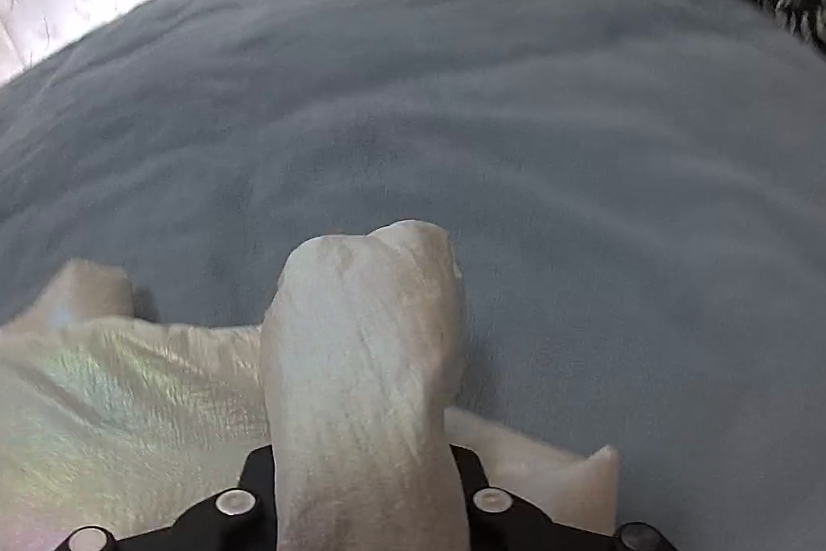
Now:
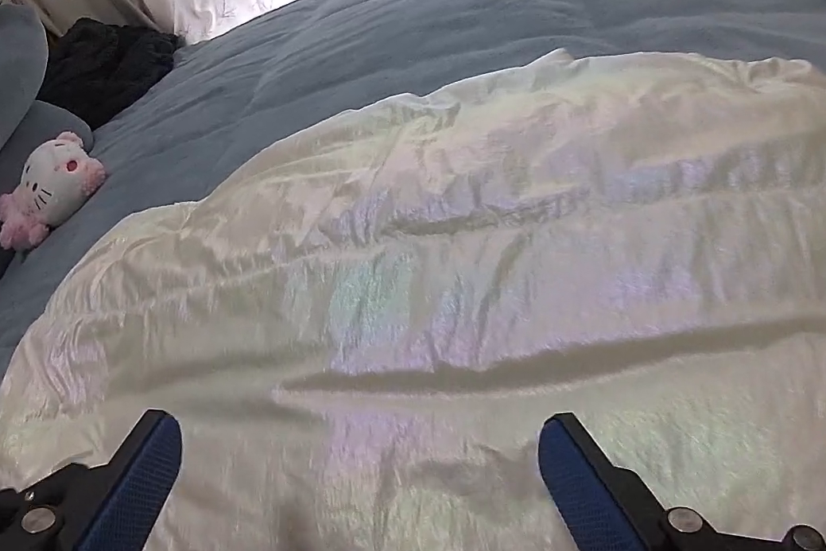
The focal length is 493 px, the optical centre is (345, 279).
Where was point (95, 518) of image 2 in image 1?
on the gripper
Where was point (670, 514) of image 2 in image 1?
on the gripper
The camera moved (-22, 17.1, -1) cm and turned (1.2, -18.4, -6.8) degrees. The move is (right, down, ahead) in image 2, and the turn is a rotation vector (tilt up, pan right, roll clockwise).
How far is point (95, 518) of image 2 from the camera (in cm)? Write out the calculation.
Match in image 1: it moves with the camera, so can't triangulate
Depth ≈ 7.2 cm
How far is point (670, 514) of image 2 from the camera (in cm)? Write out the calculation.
Match in image 1: it moves with the camera, so can't triangulate
Depth ≈ 6.9 cm
